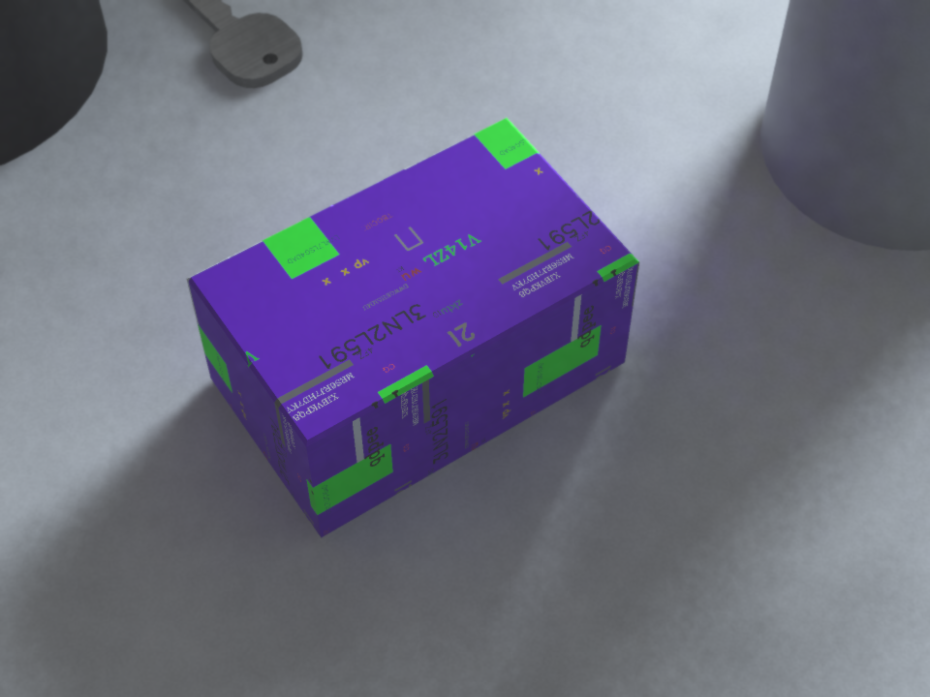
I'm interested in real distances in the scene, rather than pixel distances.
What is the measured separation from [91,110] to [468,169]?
0.117m

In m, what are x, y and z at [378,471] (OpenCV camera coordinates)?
(-0.018, 0.026, 0.332)

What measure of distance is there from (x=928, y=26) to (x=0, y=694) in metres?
0.232

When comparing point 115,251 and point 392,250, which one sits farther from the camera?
point 115,251

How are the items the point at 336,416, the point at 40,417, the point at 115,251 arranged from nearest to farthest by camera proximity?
1. the point at 336,416
2. the point at 40,417
3. the point at 115,251

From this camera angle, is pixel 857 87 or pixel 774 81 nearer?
pixel 857 87

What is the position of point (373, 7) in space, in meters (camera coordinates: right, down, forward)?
(-0.025, -0.092, 0.430)

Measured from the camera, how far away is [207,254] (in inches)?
15.04

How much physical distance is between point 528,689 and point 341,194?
0.447ft

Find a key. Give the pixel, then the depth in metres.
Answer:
(249, 45), 0.417 metres

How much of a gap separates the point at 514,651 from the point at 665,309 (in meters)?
0.094

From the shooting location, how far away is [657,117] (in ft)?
1.335

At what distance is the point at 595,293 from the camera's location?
0.331 metres

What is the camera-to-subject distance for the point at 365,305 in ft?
1.066

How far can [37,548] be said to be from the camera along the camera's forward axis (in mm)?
338

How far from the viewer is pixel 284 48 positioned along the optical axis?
0.416 m

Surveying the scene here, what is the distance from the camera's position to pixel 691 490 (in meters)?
0.345

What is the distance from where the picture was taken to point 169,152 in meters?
0.400
